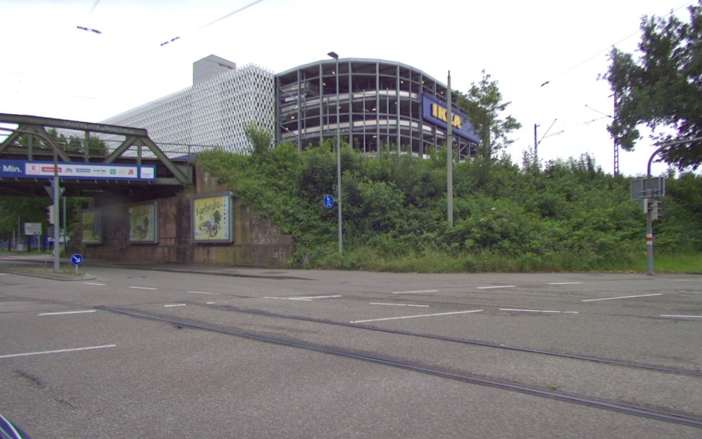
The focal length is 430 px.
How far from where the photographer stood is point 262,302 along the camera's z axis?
10716 millimetres

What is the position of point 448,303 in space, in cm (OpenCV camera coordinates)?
(224, 188, 974)

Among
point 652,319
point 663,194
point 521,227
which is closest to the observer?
point 652,319

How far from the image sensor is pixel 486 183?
1140 inches

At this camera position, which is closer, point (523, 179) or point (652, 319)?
point (652, 319)

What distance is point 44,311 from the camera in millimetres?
10007

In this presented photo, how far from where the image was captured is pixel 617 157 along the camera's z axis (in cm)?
3838

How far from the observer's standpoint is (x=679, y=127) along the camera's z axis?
32308mm

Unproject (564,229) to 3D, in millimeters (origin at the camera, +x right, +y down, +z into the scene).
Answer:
(10941, 520, 21626)

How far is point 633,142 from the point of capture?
2919cm

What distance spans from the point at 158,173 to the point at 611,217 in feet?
91.5

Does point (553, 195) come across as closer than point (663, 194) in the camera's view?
No

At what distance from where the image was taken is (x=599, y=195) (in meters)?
27.5

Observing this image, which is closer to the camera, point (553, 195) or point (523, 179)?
point (553, 195)

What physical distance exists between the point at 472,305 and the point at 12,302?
1242cm

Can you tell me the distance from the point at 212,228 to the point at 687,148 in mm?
34296

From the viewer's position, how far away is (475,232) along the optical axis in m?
19.6

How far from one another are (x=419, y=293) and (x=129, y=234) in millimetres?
26319

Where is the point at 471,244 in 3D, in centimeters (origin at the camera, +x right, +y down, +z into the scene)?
(531, 107, 1878)

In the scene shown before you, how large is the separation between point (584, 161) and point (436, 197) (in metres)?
19.2

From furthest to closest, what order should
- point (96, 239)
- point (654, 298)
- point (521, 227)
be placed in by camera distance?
point (96, 239)
point (521, 227)
point (654, 298)

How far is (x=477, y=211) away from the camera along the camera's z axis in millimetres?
21051

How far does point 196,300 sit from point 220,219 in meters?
14.0
